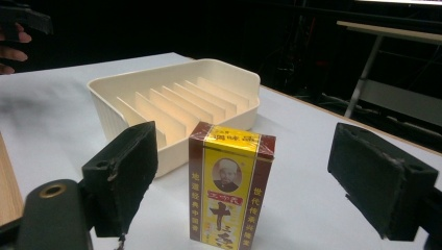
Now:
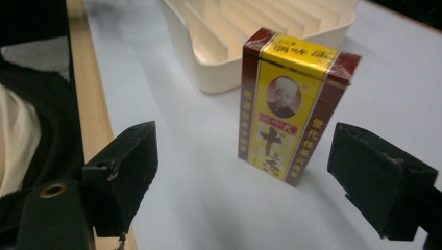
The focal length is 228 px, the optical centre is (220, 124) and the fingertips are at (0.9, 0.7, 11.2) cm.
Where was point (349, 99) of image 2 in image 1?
[274, 167]
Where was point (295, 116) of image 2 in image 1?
[239, 188]
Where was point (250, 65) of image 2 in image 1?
[196, 152]
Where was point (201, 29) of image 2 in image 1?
[138, 120]
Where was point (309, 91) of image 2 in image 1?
[246, 167]
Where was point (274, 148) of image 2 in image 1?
[225, 221]
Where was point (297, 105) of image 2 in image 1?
[239, 179]
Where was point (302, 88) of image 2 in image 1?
[241, 165]
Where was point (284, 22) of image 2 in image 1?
[209, 109]
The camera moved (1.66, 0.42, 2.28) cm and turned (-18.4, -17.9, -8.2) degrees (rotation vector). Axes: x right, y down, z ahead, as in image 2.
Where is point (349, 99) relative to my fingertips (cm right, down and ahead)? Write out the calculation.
Same point in image 1: (274, 167)
Lens distortion: small
With the camera's turn undone = (274, 167) rotated by (18.4, 17.9, 8.2) degrees = (355, 107)
Shift in y = 107 - 99 = 8 px, too small to triangulate
Depth by eye ~ 27.1 cm
Right of the camera ~ 15.5 cm
Down from the camera ~ -3.0 cm
From the fingertips = (right, down, depth) - fingertips = (15.5, -3.0, 27.1) - (0.9, 0.7, 11.2) = (14.6, -3.7, 15.9) cm
Between the fingers? no
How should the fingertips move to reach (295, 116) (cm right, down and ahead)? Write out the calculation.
Same point in image 1: (239, 188)
Lens distortion: small, but there's too little parallax to triangulate reliably
Depth by eye ~ 14.3 cm
Right of the camera = (x - centre x) * depth / focal length = (295 - 220) * 14.3 / 228 = 4.7 cm
Down from the camera = (y - centre y) * depth / focal length = (116 - 124) * 14.3 / 228 = -0.5 cm
From the fingertips = (right, down, depth) - fingertips = (4.7, -0.5, 14.3) - (0.9, 0.7, 11.2) = (3.8, -1.2, 3.1) cm
Between the fingers? no
